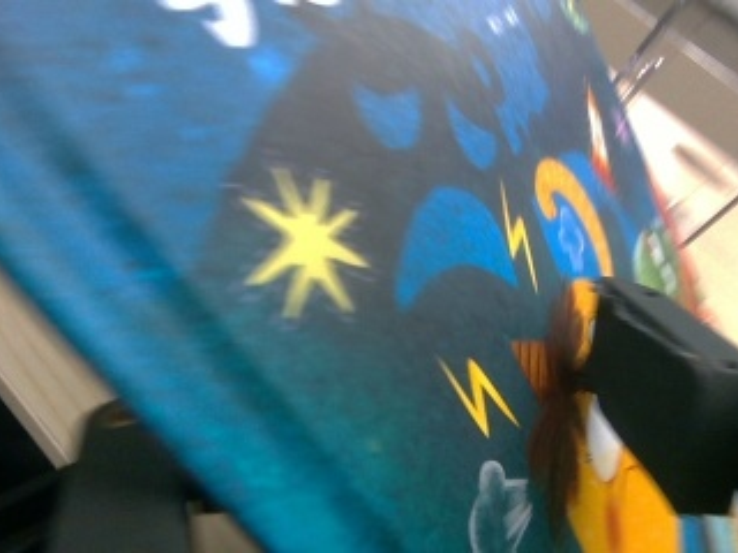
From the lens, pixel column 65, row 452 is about 12.3cm away.
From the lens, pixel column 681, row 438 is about 6.3cm away.
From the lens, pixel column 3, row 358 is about 13.2cm away.
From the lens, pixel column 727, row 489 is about 6.3cm away.
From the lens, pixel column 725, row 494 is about 6.3cm away.
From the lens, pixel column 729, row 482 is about 6.3cm away.
